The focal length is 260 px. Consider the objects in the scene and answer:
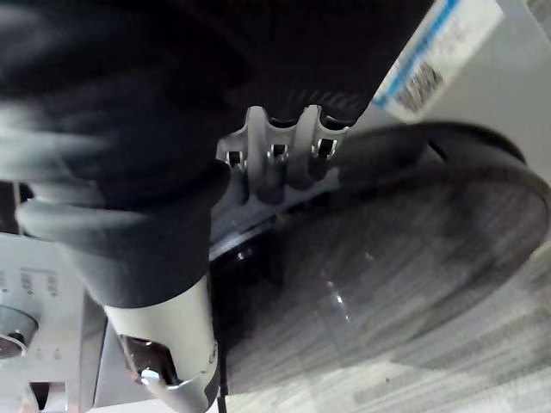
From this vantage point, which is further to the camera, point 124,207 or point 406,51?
point 406,51

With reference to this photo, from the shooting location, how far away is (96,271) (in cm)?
5.7

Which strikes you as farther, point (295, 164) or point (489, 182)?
point (489, 182)

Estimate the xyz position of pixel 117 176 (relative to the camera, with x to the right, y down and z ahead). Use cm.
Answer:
(-2.6, -0.7, 4.6)

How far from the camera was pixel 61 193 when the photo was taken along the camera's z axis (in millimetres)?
47

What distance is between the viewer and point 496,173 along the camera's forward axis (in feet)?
0.562

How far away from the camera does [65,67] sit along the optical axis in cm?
3.4

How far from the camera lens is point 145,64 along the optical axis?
1.49 inches

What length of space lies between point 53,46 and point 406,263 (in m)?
0.239

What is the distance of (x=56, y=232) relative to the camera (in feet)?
0.163

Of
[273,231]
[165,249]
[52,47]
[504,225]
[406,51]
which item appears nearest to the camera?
[52,47]

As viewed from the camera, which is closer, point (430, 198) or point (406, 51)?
point (406, 51)

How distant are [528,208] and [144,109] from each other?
0.280 m

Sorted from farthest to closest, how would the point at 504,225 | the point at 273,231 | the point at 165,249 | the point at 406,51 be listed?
the point at 504,225
the point at 273,231
the point at 406,51
the point at 165,249

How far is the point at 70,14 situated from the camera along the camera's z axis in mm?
30

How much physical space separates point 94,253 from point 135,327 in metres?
0.024

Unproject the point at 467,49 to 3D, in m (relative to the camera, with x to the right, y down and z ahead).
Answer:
(0.092, -0.076, 0.118)

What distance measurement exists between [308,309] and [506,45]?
20.7cm

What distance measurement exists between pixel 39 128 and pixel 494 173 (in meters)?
0.227

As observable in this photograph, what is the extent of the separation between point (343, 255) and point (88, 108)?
17.2cm

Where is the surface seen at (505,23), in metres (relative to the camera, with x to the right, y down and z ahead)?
(0.112, -0.090, 0.117)

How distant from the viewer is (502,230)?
216 mm

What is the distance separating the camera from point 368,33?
59mm
